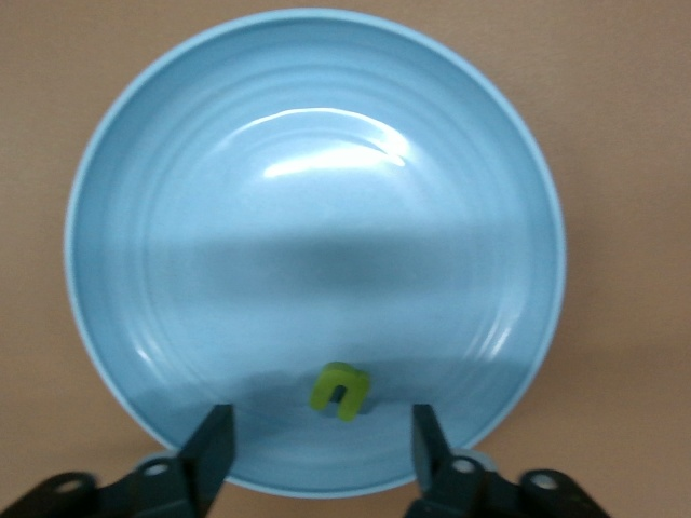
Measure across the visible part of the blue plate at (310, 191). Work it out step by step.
Actual span ≈ 19.4 cm
Edges: (100, 373), (527, 130)
Span in pixels = sqrt((527 - 100)^2 + (373 - 130)^2) = 491 px
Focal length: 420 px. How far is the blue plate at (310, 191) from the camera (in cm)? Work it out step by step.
Distance from the camera = focal length * actual span / span in pixels = 420 * 19.4 / 491 = 16.6 cm
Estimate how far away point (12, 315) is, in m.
0.195
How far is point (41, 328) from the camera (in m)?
0.196
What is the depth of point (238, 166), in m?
0.177
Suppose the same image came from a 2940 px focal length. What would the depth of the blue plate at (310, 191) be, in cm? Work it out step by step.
Distance from the camera = focal length * actual span / span in pixels = 2940 * 19.4 / 491 = 116.2 cm
